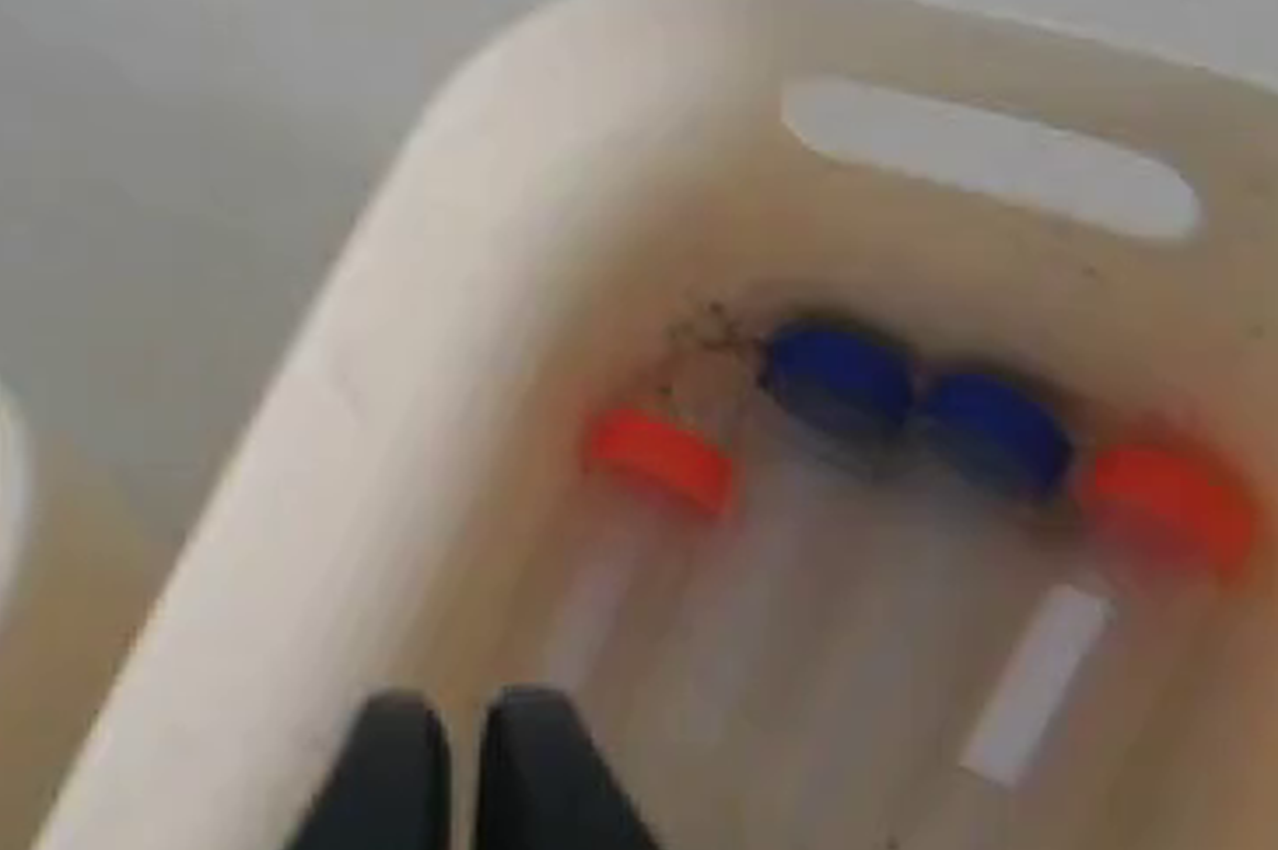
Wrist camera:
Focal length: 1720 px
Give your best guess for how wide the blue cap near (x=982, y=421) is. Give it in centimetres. approximately 3.4 centimetres
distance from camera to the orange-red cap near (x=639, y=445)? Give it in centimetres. approximately 40.5 centimetres
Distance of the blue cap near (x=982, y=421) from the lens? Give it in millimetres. approximately 385 millimetres
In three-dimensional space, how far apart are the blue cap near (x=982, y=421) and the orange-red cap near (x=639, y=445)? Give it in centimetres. approximately 7.7 centimetres
